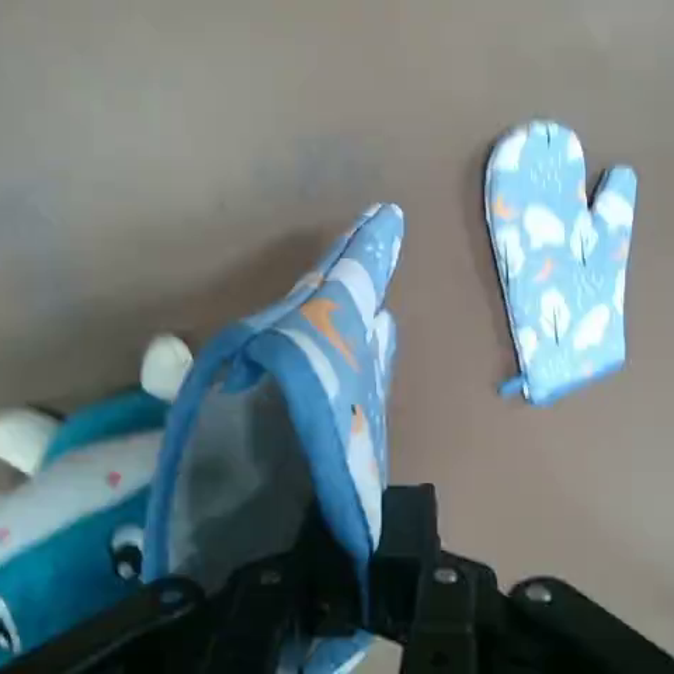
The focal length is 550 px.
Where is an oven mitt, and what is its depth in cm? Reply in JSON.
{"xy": [562, 252], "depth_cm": 50.7}
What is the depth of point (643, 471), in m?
0.68
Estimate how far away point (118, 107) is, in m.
0.34
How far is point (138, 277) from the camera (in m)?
0.38
